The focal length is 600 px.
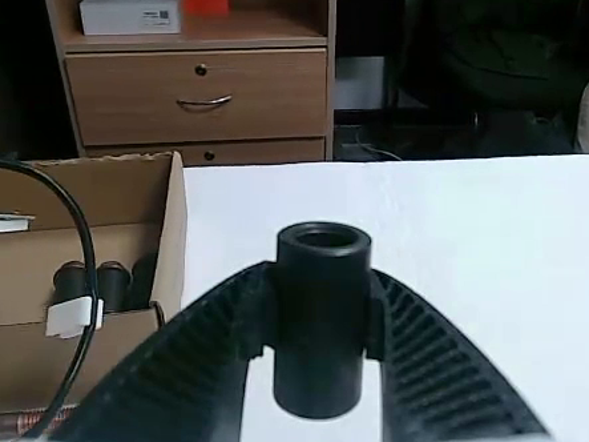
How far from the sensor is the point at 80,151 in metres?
1.017

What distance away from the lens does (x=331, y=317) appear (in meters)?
0.124

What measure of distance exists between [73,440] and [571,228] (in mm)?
344

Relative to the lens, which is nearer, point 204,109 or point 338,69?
point 204,109

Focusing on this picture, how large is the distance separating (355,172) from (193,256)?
136mm

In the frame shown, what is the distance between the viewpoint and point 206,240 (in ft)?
1.205

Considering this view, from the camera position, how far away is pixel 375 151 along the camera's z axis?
59.21 inches

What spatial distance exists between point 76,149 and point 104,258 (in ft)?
2.435

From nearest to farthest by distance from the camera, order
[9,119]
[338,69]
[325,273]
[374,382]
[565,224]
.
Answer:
[325,273], [374,382], [565,224], [9,119], [338,69]

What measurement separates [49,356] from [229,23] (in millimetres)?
866

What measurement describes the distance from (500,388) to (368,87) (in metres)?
1.532

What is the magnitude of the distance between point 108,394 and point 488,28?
1418mm

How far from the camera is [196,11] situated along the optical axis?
3.539ft

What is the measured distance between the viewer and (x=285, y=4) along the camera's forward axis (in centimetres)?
111.7

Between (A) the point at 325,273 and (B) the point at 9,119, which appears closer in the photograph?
(A) the point at 325,273

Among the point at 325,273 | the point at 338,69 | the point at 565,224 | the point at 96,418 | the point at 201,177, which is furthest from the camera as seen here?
the point at 338,69

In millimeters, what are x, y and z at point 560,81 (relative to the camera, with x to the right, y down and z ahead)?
(553, -289, 1215)

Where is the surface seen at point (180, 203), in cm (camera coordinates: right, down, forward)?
(-6.3, -1.0, 33.4)

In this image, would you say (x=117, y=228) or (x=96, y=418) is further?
(x=117, y=228)

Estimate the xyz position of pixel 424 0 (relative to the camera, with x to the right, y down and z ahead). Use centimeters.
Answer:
(30.2, -51.1, 136.0)

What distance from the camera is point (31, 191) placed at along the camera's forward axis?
0.362m

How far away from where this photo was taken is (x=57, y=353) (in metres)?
0.264

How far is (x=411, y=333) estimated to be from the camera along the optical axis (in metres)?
0.109
